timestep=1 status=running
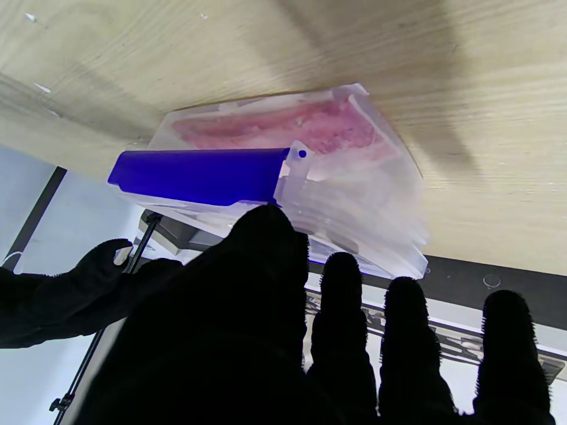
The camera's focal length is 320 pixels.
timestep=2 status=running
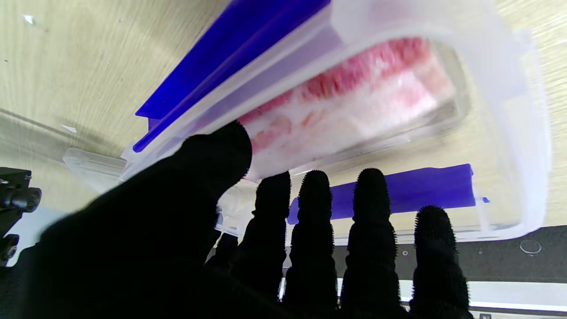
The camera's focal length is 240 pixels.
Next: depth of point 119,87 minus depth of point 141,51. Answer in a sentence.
The depth gap between point 141,51 and the farther point 119,87 is 1.2 inches.
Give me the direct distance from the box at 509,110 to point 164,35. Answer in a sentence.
distance from the box at 509,110 to point 164,35 is roughly 8.1 inches
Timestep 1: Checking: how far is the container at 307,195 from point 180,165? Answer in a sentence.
The distance separating the container at 307,195 and point 180,165 is roughly 3.2 inches.
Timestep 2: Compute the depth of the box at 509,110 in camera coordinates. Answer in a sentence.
From where the picture was taken, the box at 509,110 is about 5.7 inches away.
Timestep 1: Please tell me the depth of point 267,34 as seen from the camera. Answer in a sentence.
The depth of point 267,34 is 5.6 inches.
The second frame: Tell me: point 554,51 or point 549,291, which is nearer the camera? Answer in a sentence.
Measured from the camera, the closer of point 554,51 and point 549,291 is point 554,51.
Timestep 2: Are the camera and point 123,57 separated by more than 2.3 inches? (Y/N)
Y.
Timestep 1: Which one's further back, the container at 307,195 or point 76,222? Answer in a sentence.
Of the two, the container at 307,195 and point 76,222, the farther is point 76,222.
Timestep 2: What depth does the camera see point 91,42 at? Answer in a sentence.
The estimated depth of point 91,42 from the camera is 5.5 inches.
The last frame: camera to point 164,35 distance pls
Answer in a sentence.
The estimated depth of point 164,35 from the camera is 5.1 inches.
